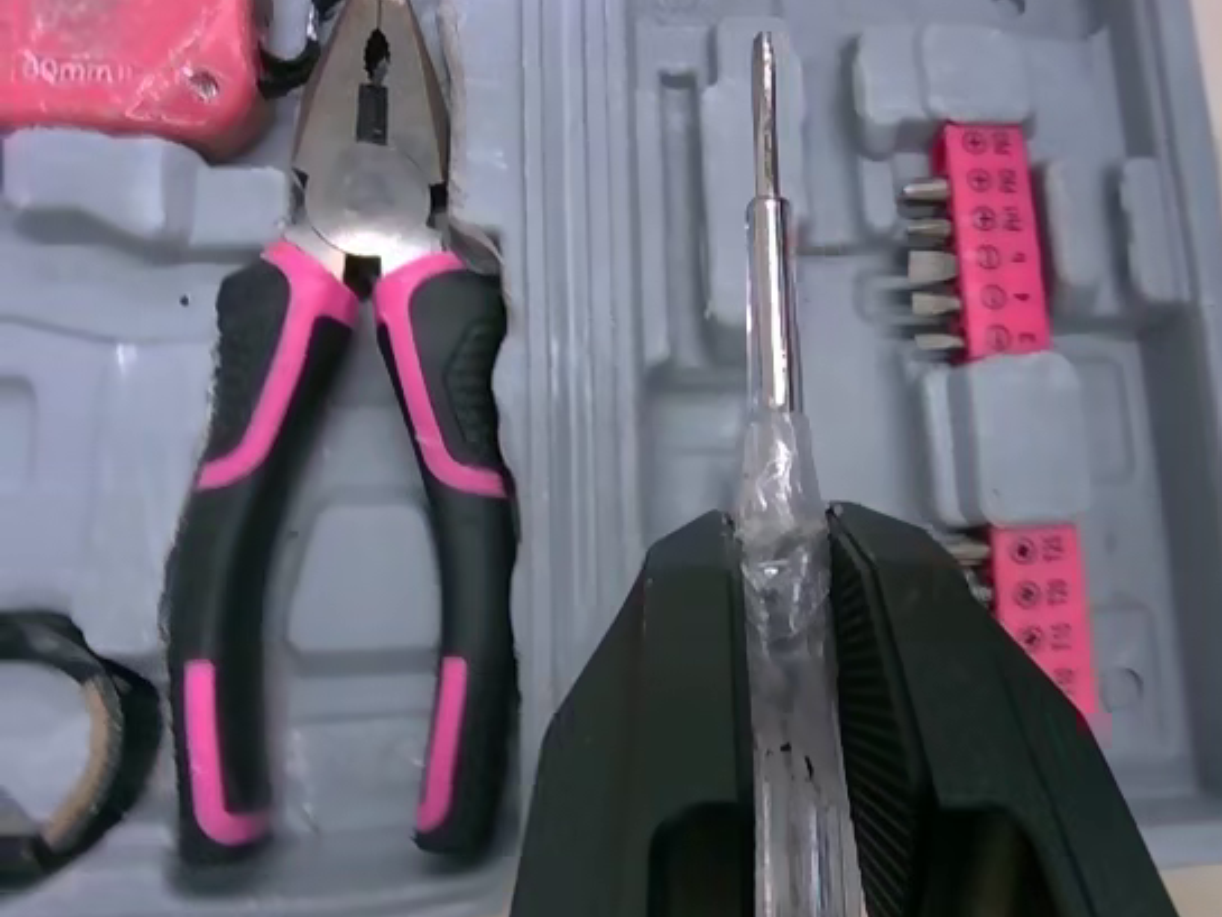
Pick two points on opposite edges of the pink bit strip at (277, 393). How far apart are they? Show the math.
Physical size ≈ 3.7 cm
Edge pixels: (256, 467), (316, 260)
Apparent size = sqrt((316 - 256)^2 + (467 - 260)^2) = 216 px
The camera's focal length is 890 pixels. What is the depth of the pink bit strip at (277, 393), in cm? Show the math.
Depth = focal length * physical size / apparent size = 890 * 3.7 / 216 = 15.2 cm
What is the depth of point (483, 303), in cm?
15.7
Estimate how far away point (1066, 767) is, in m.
0.061
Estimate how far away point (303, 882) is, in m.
0.143
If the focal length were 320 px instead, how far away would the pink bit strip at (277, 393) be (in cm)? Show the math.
Depth = focal length * physical size / apparent size = 320 * 3.7 / 216 = 5.5 cm
